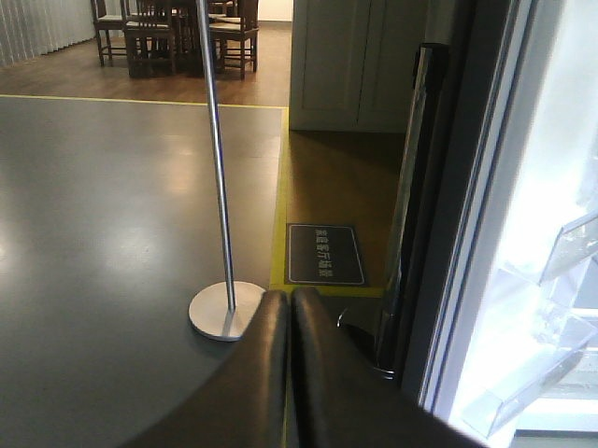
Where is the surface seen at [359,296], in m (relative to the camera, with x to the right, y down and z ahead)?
(0.271, 0.334, 1.686)

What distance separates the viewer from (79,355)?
124.1cm

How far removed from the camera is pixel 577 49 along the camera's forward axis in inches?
17.88

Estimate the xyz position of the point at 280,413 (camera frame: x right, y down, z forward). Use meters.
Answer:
(-0.001, 0.032, 0.070)

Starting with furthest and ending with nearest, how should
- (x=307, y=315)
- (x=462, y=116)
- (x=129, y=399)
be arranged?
(x=129, y=399) → (x=462, y=116) → (x=307, y=315)

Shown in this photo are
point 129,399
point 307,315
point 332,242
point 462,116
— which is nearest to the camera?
point 307,315

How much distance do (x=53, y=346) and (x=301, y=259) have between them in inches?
36.92

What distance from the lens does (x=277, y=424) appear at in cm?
6.5

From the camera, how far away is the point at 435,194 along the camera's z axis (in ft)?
1.893

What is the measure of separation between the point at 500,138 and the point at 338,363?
1.579ft

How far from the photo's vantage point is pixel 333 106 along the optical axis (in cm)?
338.9

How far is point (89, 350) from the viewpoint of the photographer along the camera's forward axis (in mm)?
1256

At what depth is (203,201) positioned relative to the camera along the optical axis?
213.3cm

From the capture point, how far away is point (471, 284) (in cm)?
58.6

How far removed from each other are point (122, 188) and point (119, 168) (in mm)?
256

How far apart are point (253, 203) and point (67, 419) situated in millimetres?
1348

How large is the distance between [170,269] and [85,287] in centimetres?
28.0

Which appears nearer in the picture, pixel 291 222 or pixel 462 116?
pixel 462 116

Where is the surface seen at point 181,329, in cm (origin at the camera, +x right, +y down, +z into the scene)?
(-29.8, 36.2, 134.3)

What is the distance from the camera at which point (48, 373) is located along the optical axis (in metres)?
1.178

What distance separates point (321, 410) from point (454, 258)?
21.54 inches

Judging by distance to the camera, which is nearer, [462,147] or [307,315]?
[307,315]

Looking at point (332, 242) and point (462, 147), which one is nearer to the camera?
point (462, 147)
